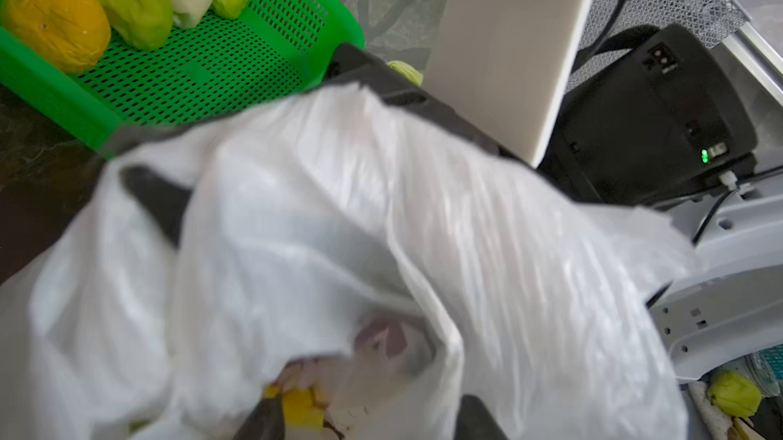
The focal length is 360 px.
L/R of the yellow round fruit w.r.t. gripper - left
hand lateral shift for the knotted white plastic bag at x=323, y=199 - 0.9 cm to the left
